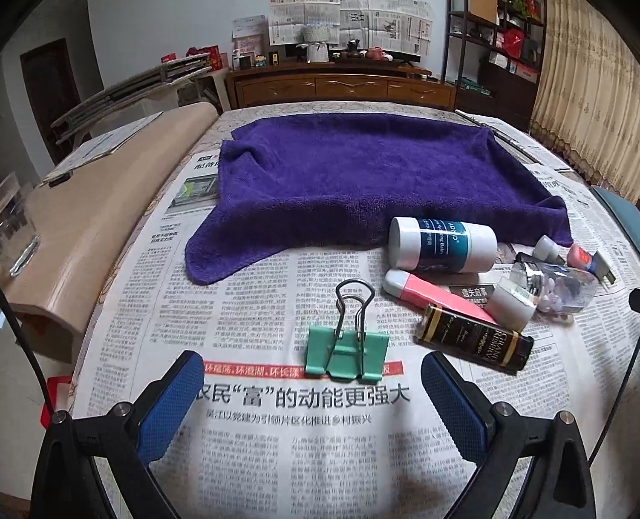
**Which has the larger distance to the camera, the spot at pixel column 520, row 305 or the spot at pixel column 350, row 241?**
The spot at pixel column 350, row 241.

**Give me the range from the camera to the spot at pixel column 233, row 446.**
10.3 cm.

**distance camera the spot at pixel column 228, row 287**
17.2 cm.

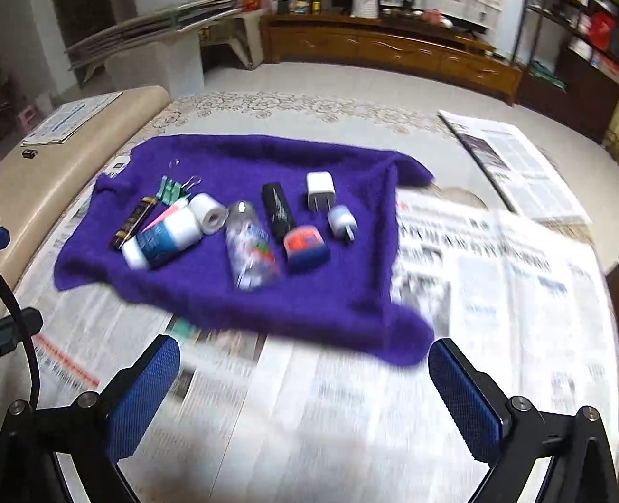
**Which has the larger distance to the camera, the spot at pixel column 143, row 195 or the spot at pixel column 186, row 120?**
The spot at pixel column 186, row 120.

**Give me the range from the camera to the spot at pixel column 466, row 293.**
24.4 cm.

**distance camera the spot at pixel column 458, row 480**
14.7 cm.

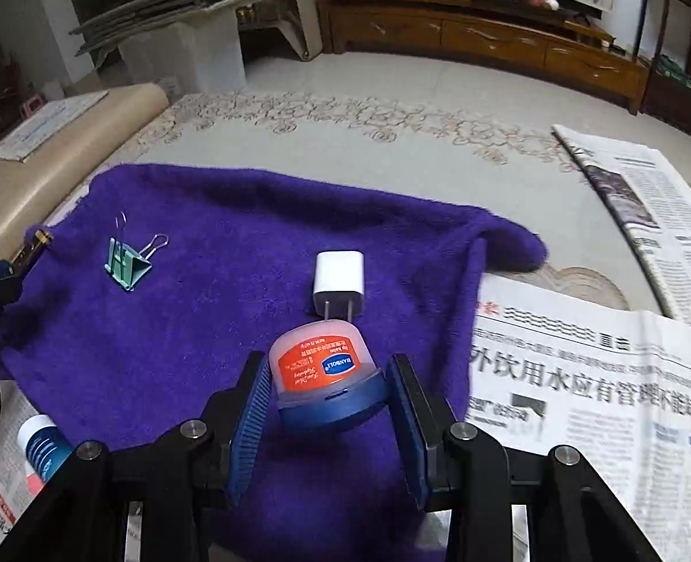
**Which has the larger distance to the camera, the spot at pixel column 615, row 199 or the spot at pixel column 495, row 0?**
The spot at pixel column 495, row 0.

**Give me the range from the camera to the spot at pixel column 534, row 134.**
33.4 cm.

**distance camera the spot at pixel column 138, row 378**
18.5 cm.

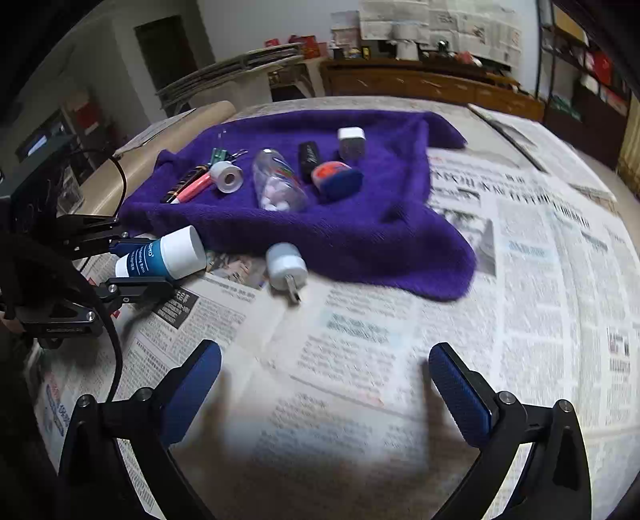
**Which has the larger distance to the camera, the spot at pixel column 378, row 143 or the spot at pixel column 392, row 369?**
The spot at pixel column 378, row 143.

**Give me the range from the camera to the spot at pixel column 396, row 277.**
14.4 cm.

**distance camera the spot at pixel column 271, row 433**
10.5 cm.

